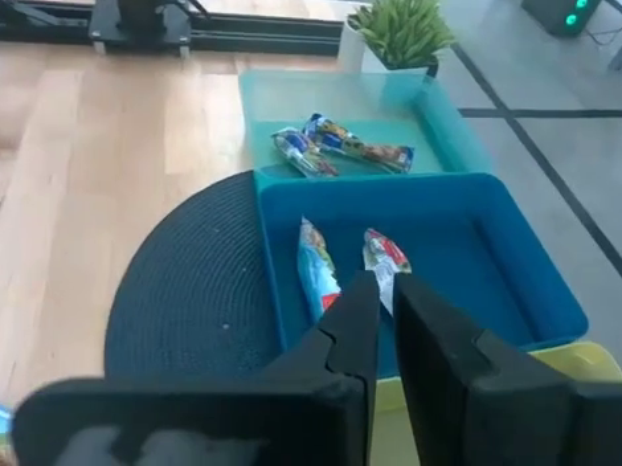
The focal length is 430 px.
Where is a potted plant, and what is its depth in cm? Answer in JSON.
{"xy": [404, 28], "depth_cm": 53.4}
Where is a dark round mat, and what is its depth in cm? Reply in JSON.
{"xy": [192, 301], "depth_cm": 37.9}
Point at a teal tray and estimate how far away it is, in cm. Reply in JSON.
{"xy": [450, 137], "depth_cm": 54.4}
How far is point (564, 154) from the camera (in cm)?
237.6
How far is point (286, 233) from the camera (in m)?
0.441
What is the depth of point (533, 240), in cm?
41.5
